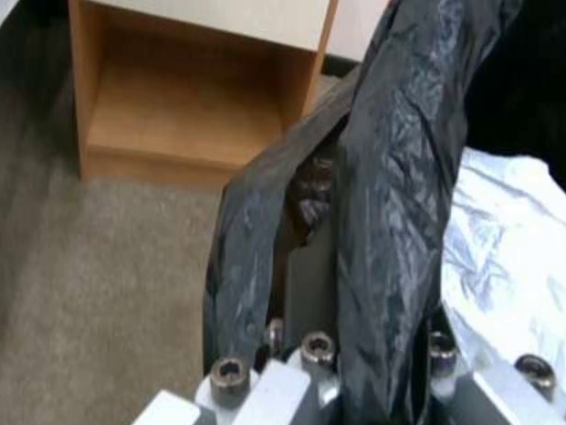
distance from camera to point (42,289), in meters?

around 0.701 m

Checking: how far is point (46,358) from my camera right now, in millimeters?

around 649 mm

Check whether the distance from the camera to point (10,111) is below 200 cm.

yes

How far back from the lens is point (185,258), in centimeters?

around 80.2 cm

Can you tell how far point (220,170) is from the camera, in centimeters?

around 87.1 cm

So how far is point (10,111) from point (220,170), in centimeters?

around 39.9 cm

